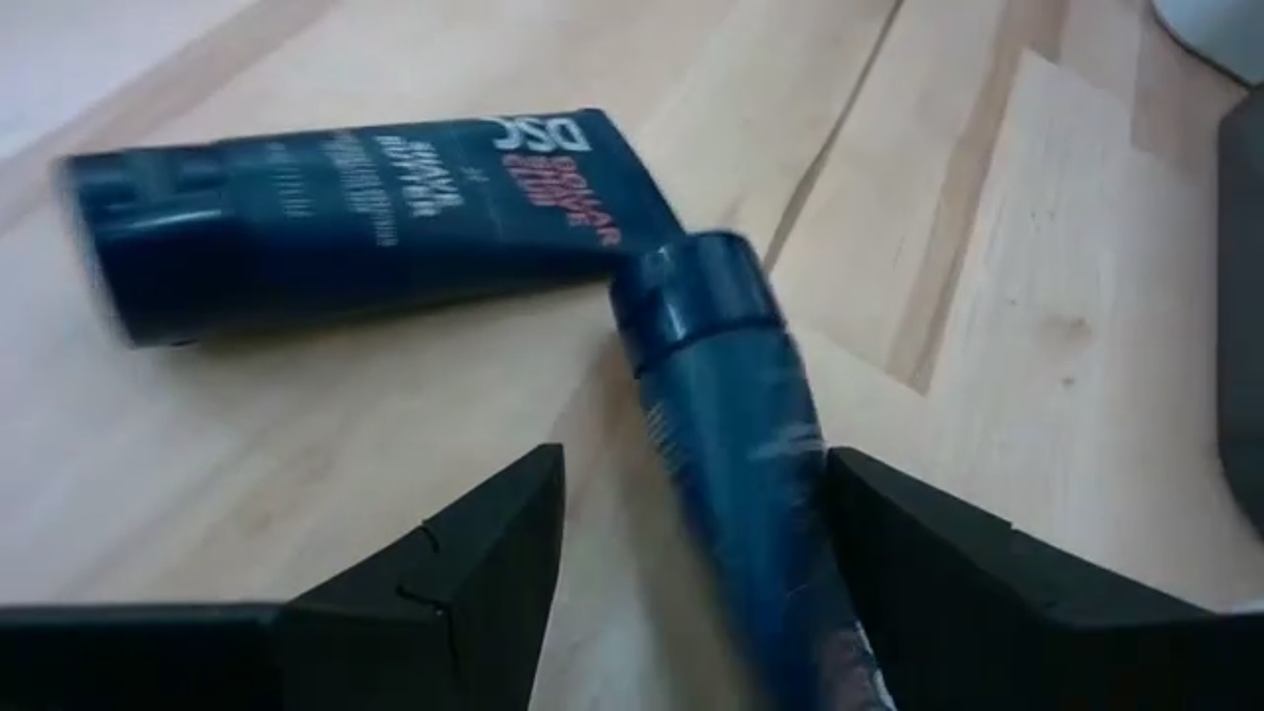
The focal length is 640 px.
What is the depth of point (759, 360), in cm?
10.2
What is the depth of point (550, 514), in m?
0.093
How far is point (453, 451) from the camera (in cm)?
11.1
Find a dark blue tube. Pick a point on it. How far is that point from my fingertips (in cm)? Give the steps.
Where the fingertips would meet: at (697, 474), depth ≈ 11.0 cm
Dark blue tube: at (713, 354), depth ≈ 10.1 cm
Ahead = object depth − fingertip depth = 10.1 − 11.0 = -0.9 cm
Right of the fingertips ≈ 0.2 cm
Down from the fingertips ≈ -2.0 cm
Total distance = √(ahead² + right² + down²) = √((-0.9)² + 0.2² + (-2.0)²) = 2.2 cm
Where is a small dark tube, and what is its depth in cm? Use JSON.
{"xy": [297, 228], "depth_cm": 9.4}
